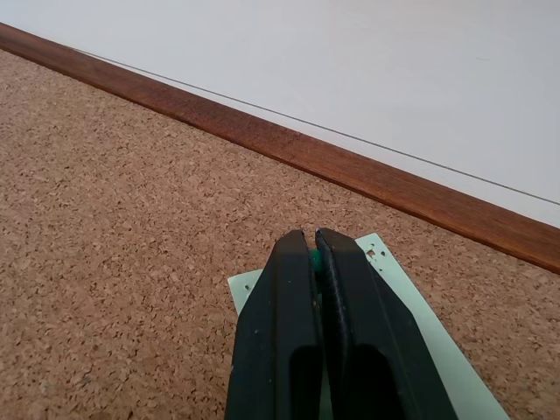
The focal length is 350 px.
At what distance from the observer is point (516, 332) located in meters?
0.092

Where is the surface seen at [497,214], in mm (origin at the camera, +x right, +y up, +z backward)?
(76, -2, -117)

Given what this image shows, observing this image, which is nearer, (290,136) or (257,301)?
(257,301)

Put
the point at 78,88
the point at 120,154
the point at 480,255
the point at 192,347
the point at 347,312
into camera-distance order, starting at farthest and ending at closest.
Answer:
the point at 78,88
the point at 120,154
the point at 480,255
the point at 192,347
the point at 347,312

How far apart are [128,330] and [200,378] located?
0.023m

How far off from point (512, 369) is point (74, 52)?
0.230 m

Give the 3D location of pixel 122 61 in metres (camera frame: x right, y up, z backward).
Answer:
(-0.090, 0.088, -0.202)

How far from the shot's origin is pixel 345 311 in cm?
6.6

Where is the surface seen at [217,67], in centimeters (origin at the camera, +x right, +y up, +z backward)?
(-3.4, 8.3, -20.0)

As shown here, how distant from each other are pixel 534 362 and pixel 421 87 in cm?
15.5

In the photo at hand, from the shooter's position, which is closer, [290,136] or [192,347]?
[192,347]

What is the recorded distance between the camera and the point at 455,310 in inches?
3.76

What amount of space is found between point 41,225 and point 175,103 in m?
0.076

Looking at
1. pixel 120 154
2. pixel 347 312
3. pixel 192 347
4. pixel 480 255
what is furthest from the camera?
pixel 120 154

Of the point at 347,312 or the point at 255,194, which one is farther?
the point at 255,194

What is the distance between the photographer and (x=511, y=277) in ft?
0.338

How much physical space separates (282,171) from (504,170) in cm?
10.3

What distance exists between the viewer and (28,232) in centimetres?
10.7

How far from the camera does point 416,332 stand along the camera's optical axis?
63 mm

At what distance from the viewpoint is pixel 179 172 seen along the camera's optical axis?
0.128 m

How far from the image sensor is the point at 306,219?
0.378ft

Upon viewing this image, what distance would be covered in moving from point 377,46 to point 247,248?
7.36 inches

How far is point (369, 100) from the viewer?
0.605 feet
